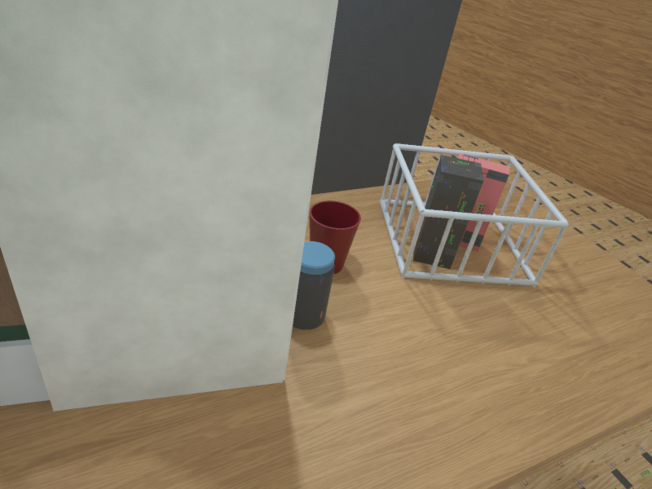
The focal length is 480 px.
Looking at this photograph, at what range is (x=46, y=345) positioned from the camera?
49.9 centimetres

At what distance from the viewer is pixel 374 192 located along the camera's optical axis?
108.6cm

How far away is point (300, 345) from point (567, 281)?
54.8 cm

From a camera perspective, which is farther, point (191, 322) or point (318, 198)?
point (318, 198)

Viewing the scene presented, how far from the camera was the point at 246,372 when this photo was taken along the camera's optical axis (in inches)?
23.92

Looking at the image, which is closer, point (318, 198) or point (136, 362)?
point (136, 362)

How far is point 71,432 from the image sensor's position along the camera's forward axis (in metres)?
0.544

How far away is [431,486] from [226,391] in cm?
27.1

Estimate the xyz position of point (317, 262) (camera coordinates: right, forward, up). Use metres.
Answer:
(-0.012, 0.653, -0.025)

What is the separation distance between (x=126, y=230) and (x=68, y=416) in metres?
0.269

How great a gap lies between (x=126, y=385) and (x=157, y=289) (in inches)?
6.09

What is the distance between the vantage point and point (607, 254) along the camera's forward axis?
1.012 meters

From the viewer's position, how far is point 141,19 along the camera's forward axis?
342mm

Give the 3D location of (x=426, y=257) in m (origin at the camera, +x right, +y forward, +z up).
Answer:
(0.186, 0.887, -0.023)

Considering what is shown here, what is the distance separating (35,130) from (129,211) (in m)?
0.096

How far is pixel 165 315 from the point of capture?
1.693 feet

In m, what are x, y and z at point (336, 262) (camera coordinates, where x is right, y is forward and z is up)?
(0.017, 0.812, -0.030)

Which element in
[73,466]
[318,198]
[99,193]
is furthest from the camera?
[318,198]

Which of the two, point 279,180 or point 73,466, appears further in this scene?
point 73,466

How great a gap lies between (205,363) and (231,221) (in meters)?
0.207

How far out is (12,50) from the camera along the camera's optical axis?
0.334 m

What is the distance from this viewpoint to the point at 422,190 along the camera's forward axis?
112.7 cm

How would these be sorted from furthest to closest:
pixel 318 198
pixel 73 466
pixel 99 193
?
pixel 318 198 → pixel 73 466 → pixel 99 193
